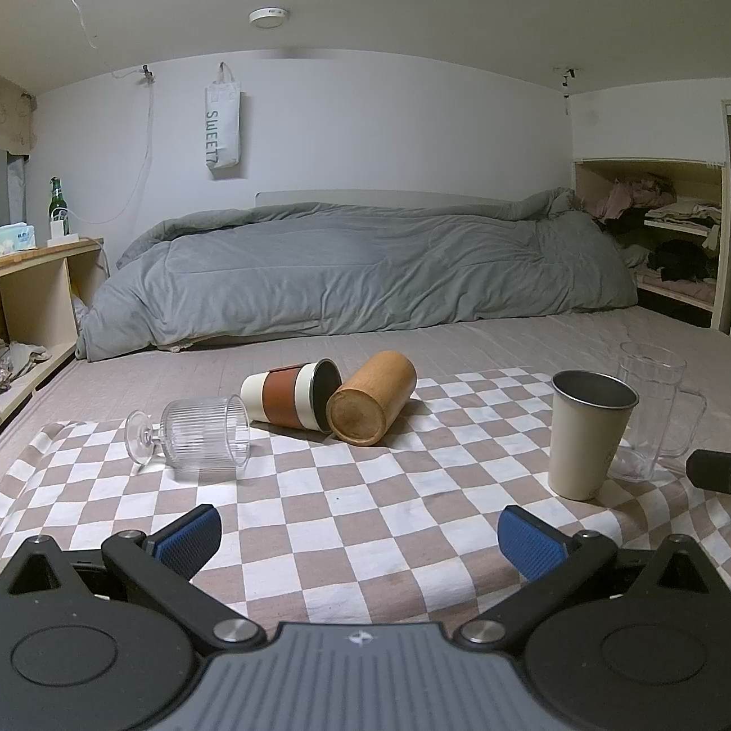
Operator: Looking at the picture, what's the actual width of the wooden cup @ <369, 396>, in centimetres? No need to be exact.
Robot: 7 centimetres
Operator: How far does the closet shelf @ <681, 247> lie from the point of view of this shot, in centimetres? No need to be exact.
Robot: 125 centimetres
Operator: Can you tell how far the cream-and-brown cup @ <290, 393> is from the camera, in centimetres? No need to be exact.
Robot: 44 centimetres
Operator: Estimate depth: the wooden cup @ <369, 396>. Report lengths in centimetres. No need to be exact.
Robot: 42 centimetres
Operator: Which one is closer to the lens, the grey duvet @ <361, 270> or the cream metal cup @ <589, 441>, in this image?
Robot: the cream metal cup
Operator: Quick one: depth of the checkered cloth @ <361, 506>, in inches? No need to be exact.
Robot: 14 inches
